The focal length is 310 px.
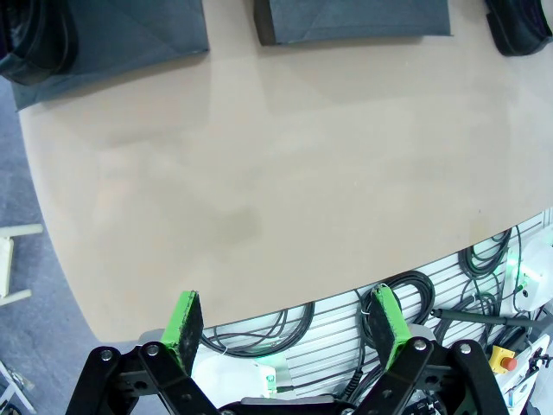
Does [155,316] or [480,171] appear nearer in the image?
[155,316]

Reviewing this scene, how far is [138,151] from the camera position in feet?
1.063

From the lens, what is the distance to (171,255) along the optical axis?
0.357 meters

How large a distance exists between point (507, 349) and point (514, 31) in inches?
33.48

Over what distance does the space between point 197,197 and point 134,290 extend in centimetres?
14.8

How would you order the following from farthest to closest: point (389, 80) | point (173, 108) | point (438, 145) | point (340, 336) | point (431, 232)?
point (340, 336)
point (431, 232)
point (438, 145)
point (389, 80)
point (173, 108)

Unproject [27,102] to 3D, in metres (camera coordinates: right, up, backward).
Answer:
(-0.250, 0.108, -0.230)

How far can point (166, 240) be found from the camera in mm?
352

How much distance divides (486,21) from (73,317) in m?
1.804

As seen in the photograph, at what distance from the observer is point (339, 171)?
365 mm

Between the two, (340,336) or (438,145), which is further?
(340,336)

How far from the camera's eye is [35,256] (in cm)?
115.6

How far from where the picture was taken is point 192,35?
246 mm

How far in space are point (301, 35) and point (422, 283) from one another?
0.529 m

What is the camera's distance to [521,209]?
43.3cm

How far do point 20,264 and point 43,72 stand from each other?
4.847ft

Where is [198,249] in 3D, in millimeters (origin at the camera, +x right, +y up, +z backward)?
(-91, -47, -360)

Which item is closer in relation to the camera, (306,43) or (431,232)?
(306,43)

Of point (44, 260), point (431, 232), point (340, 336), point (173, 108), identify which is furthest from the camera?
point (44, 260)

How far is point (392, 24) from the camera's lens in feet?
0.901

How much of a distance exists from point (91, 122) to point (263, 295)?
0.296 metres

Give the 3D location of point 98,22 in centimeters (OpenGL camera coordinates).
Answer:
(-16.4, 17.3, -22.0)

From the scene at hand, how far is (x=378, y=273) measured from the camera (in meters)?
0.405
